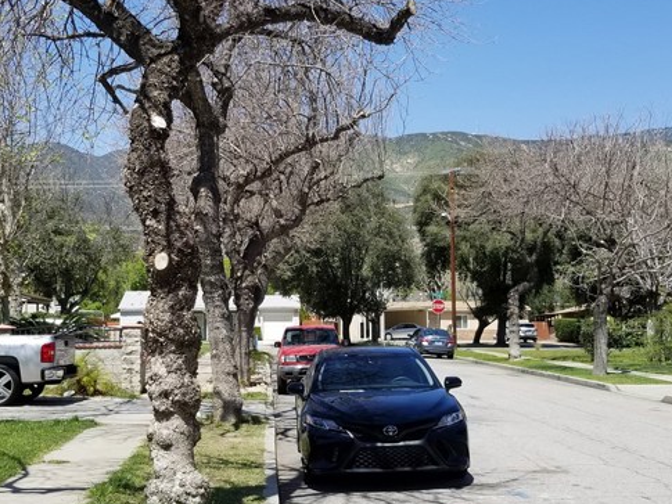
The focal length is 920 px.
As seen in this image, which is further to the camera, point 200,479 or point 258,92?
point 258,92

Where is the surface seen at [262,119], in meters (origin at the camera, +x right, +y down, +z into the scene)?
(-1.55, -2.79, 19.48)

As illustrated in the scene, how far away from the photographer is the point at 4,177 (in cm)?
2436

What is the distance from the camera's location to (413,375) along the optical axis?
11.4 metres

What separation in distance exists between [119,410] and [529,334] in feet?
176

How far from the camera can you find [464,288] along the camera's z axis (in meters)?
68.5

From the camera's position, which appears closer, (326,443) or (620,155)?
(326,443)

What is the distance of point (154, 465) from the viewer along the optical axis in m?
7.55

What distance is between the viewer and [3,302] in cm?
2715

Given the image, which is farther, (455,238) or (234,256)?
(455,238)

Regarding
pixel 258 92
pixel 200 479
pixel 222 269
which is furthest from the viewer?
pixel 258 92

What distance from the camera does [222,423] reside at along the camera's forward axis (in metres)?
15.0

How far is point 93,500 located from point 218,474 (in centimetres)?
192

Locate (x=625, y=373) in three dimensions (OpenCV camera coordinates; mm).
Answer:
(8952, 3755, 28693)

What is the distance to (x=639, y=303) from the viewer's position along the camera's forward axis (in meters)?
50.0

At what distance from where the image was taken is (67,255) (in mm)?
53264

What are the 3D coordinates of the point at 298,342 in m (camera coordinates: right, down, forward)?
(-1.07, 2.59, 26.18)

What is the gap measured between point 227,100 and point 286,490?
22.0ft

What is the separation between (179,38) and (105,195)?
2353 cm

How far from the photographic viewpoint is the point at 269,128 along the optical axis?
1970 centimetres

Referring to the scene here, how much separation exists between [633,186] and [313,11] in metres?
21.8

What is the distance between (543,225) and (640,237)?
35.8 feet

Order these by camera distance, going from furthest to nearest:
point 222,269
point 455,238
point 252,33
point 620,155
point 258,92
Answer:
point 455,238 > point 620,155 > point 258,92 > point 222,269 > point 252,33
